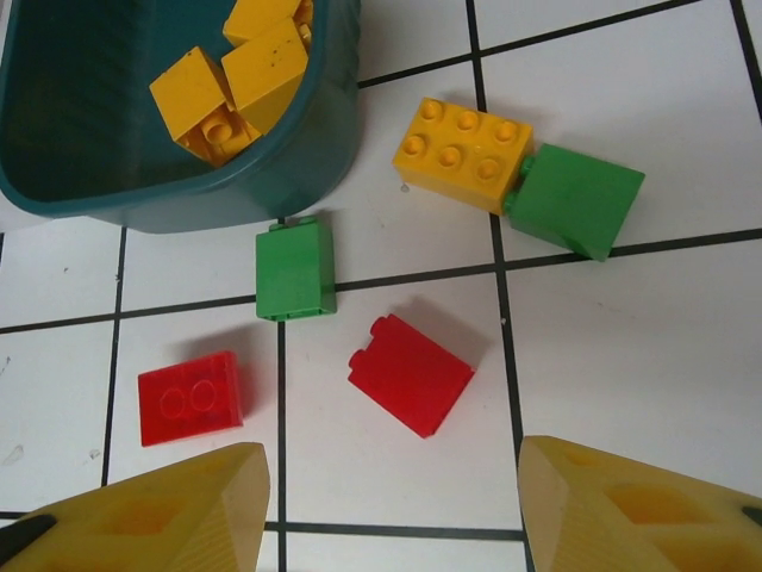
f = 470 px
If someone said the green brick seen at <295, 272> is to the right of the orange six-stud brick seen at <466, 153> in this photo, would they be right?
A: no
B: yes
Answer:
A
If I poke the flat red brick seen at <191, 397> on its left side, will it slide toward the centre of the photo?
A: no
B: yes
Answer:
B
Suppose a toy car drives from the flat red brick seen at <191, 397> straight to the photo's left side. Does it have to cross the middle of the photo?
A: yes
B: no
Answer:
B
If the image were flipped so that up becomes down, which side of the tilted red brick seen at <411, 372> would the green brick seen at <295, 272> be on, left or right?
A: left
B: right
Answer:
A
